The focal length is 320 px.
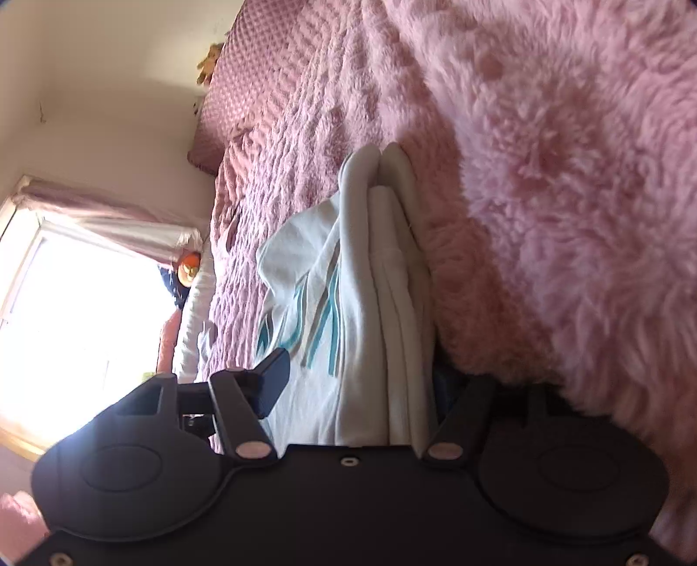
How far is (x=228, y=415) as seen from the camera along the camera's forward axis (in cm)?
6.8

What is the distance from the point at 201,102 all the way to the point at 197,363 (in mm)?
1751

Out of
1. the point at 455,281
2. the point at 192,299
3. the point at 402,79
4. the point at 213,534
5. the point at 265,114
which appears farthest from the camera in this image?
the point at 192,299

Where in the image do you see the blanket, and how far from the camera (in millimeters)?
(544,173), 76 millimeters

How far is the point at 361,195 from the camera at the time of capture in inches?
5.32

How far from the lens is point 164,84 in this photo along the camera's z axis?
1.745 metres

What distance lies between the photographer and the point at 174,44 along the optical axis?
1.519 m

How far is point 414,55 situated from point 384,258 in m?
0.191

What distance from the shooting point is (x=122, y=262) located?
2076 mm

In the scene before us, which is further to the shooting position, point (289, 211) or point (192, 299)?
point (192, 299)

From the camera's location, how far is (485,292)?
99 millimetres

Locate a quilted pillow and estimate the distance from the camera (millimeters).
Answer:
(244, 87), 1641 millimeters

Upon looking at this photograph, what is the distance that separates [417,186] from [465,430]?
0.390ft

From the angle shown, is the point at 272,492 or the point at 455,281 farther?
the point at 455,281

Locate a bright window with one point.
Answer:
(78, 314)

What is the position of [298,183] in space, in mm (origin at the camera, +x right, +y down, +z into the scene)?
(-71, -135, 424)

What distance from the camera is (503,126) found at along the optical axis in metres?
0.093

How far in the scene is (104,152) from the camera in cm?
169.1

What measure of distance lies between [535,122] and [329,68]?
2.031 feet

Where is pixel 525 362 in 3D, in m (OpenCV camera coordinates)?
(0.049, 0.023, 0.079)
